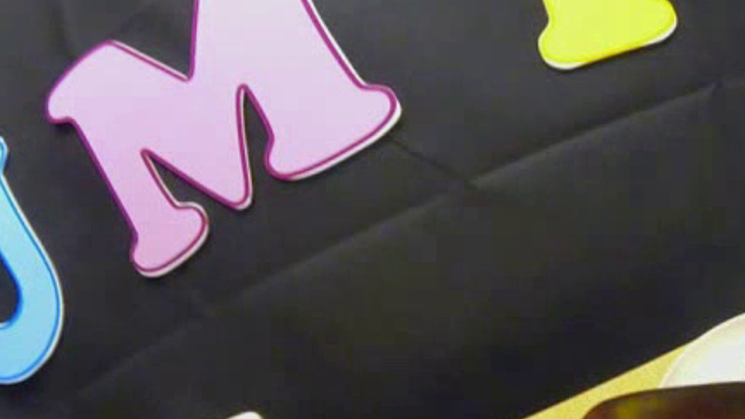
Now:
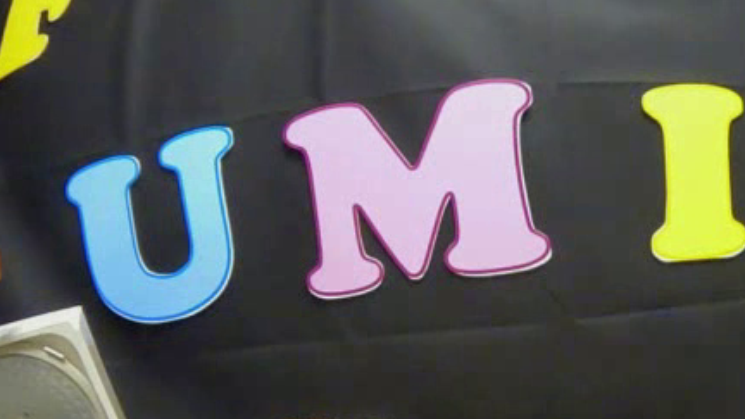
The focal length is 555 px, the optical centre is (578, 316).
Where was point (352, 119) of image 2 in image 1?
[108, 60]
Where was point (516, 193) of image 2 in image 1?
[324, 50]
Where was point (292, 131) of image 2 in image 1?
[53, 105]
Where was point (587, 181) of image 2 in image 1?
[419, 7]
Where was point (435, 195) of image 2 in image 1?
[225, 97]
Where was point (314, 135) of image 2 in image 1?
[76, 97]
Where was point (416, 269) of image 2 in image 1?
[239, 195]
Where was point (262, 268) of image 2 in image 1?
[86, 268]
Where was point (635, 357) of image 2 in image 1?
[575, 212]
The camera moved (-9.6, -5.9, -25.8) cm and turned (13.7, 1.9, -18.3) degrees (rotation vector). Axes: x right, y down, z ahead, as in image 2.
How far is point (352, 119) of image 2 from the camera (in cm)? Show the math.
In image 1: (108, 60)
Lens distortion: too large to triangulate
Depth ≈ 70.8 cm
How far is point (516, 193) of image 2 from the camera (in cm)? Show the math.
In image 1: (324, 50)
Lens distortion: too large to triangulate
Depth ≈ 78.6 cm
